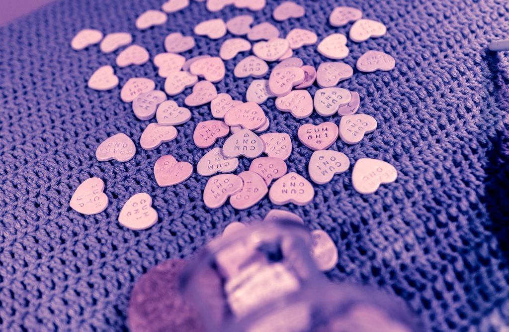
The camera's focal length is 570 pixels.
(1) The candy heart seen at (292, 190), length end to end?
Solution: about 1.8 cm
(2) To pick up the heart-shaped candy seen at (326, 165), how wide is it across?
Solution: about 1.7 cm
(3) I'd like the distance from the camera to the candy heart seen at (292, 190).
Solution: about 22.3 cm
